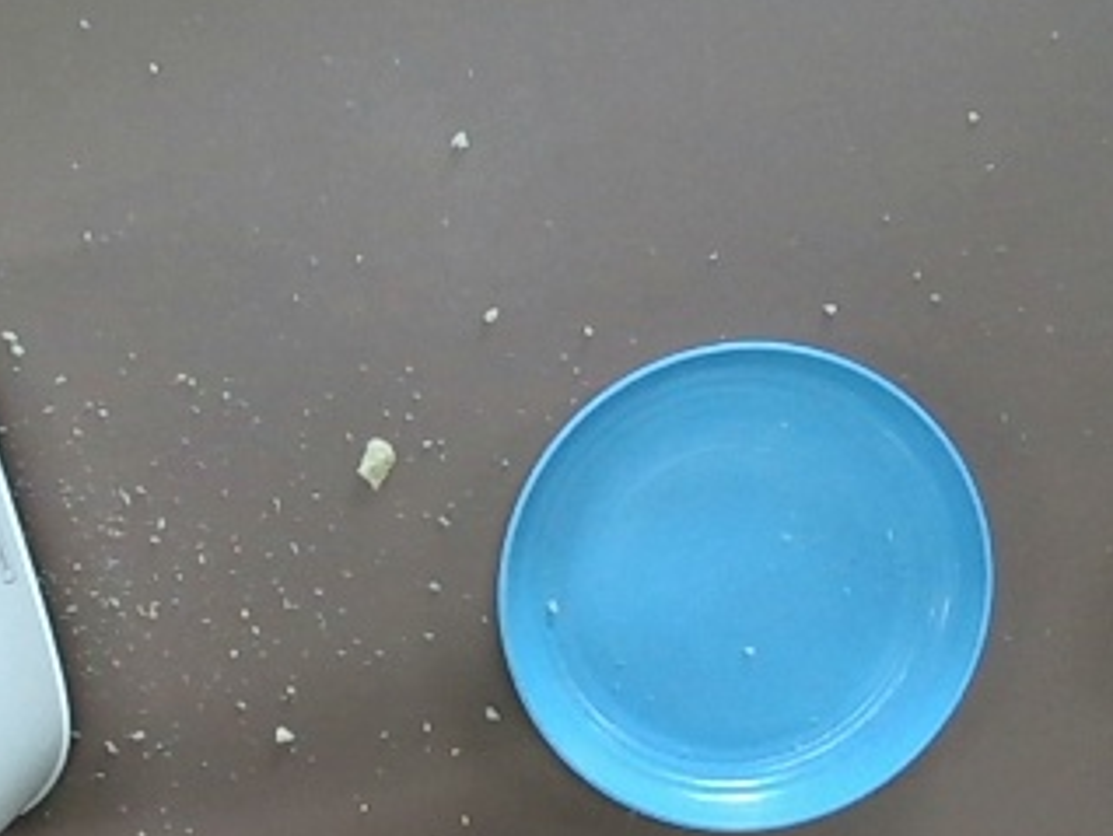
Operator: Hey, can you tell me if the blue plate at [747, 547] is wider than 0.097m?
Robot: yes
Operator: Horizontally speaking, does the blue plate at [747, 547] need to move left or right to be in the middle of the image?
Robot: left
